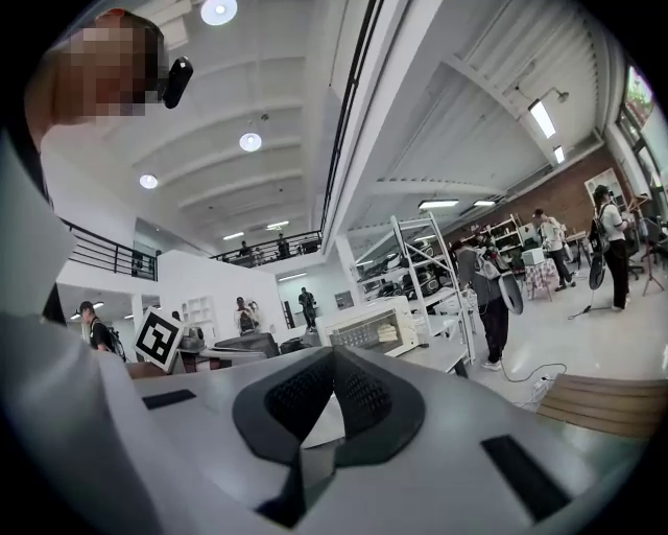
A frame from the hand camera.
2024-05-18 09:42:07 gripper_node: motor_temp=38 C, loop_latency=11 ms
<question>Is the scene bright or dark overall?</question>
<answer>Bright</answer>
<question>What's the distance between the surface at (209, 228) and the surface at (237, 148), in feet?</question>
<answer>About 12.5 feet</answer>
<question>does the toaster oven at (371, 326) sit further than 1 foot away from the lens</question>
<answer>Yes</answer>
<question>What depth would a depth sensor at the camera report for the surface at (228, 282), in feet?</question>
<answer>About 12.1 feet</answer>
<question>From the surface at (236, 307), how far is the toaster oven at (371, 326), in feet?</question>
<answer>About 13.3 feet</answer>
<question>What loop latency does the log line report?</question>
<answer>The log line reports a loop latency of 11 ms.</answer>
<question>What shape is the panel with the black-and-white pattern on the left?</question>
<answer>The patterned panel is square.</answer>
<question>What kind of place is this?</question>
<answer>A large indoor workshop-like hall</answer>
